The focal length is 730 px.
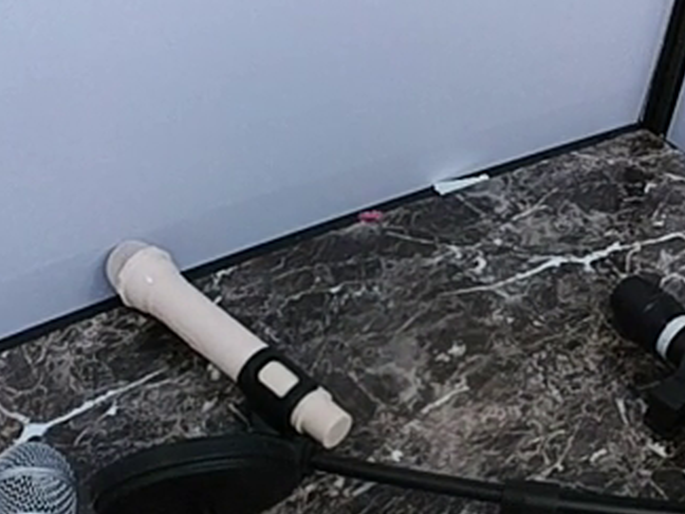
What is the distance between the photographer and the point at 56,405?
0.471 m

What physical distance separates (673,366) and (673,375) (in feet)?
0.173

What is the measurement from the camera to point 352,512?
0.418 m

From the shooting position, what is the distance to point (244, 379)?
0.450 meters

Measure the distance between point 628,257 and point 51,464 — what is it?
1.676 ft

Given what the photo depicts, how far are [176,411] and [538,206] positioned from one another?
399mm

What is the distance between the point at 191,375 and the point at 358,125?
10.53 inches

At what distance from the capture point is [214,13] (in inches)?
19.66

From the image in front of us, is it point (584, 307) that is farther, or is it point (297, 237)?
point (297, 237)

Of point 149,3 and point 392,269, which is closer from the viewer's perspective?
point 149,3

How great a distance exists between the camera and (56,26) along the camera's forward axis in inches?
17.23

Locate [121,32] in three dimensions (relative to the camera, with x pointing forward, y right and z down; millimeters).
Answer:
(468, -153, -153)

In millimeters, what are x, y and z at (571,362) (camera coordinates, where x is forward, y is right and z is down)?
(520, 171, 79)

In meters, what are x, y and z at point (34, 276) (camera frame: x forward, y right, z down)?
(0.527, -0.238, 0.013)

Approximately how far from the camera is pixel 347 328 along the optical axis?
0.541m

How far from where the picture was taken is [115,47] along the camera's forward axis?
0.470 meters

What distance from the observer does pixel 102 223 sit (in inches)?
21.26

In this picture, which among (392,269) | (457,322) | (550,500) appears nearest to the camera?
(550,500)

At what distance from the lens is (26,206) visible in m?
0.494

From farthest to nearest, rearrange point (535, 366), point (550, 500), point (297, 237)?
point (297, 237)
point (535, 366)
point (550, 500)

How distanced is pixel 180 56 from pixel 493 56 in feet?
1.043

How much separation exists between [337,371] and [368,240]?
0.155m
